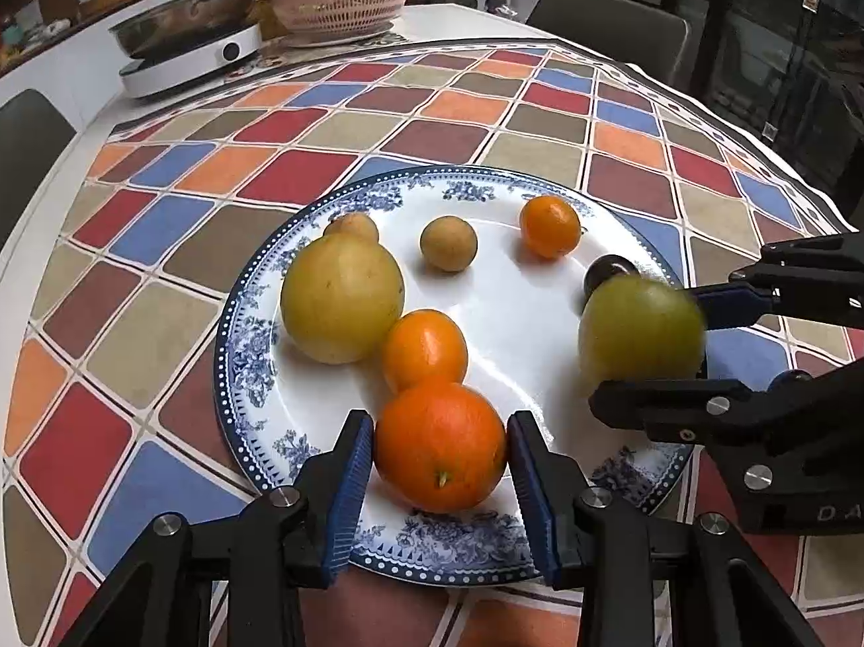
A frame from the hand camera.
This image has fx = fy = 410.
the blue-and-white plate depth (from camera) (inches) ... 5.7
the yellow-green fruit located at (343, 285) grasp width (inches) ... 1.7
the orange located at (438, 434) real width (inches) ... 1.5
dist the orange located at (438, 434) to the yellow-green fruit located at (343, 285) (inches) ... 2.5
